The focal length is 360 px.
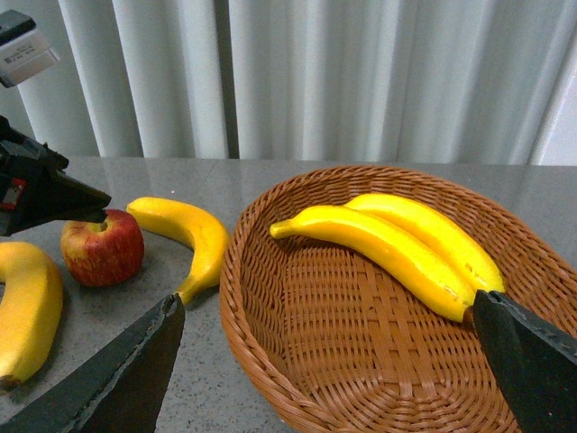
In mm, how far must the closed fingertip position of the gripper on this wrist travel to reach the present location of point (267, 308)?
190

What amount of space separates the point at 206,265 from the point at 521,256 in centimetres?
27.2

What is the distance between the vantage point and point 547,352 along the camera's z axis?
0.248ft

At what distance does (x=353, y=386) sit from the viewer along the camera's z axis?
24.2cm

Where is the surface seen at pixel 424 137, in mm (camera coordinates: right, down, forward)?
(240, -148, 636)

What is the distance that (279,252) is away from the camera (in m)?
0.355

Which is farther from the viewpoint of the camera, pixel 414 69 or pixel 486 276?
pixel 414 69

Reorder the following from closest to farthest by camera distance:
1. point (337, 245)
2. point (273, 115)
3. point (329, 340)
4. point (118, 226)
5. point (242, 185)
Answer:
point (329, 340)
point (118, 226)
point (337, 245)
point (242, 185)
point (273, 115)

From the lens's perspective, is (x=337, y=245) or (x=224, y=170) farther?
(x=224, y=170)

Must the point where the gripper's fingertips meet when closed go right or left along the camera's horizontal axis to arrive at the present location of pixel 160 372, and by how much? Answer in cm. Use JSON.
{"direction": "left", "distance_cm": 3.9}

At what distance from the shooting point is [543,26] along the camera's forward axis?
1.741ft

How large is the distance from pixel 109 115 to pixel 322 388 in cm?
58.5

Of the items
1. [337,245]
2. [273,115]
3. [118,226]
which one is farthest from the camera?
[273,115]

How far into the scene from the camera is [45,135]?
2.077ft

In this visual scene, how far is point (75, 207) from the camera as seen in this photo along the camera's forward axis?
0.893ft

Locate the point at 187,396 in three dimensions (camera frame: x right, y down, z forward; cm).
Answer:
(-7.0, 12.1, 24.5)

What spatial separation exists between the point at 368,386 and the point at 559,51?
59.4 cm

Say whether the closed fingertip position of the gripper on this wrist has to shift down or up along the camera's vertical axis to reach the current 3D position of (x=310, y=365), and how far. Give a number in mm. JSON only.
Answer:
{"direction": "down", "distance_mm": 81}

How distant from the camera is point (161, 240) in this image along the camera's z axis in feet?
1.349

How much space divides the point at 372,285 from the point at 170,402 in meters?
0.192

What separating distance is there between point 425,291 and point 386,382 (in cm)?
8.6

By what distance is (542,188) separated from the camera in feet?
1.779

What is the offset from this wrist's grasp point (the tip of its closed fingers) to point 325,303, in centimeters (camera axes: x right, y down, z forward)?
(2.4, 4.9, 20.9)

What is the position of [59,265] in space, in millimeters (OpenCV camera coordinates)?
(-238, 46, 368)

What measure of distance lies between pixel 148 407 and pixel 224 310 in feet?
0.489

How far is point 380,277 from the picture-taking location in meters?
0.341
